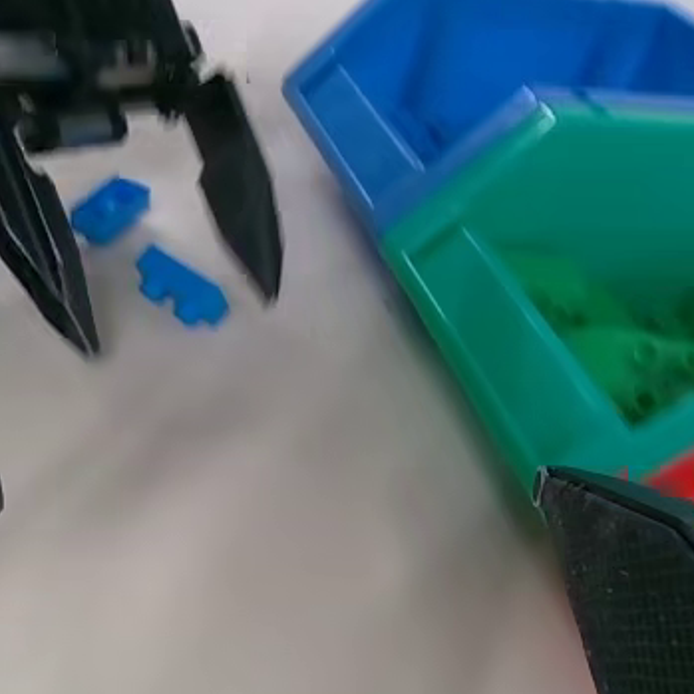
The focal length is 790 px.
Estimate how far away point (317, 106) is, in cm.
31.1
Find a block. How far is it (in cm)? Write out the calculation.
Position in the image: (199, 303)
Edges: (138, 263), (223, 319)
Size in pixels = √((223 - 138)² + (319 - 263)²) = 102 px
True size ≈ 3.4 cm
Depth = focal length · true size / size in pixels = 790 · 3.4 / 102 = 26.3 cm
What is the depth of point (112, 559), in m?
0.196
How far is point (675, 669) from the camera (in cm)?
7.3
